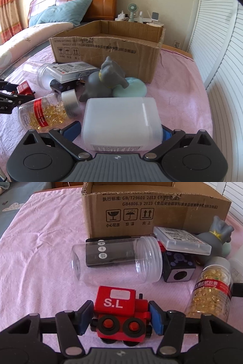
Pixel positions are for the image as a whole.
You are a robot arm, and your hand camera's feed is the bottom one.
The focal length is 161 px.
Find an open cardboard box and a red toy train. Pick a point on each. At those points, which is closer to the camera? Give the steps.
Open cardboard box: pixel (144, 207), depth ≈ 21.0 cm
Red toy train: pixel (120, 313), depth ≈ 12.6 cm
Comparison: 12.6 < 21.0
Closer: red toy train
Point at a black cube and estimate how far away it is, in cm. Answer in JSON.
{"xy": [178, 268], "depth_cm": 17.5}
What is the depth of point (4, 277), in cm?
18.4
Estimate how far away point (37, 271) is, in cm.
19.7
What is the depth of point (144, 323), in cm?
12.0
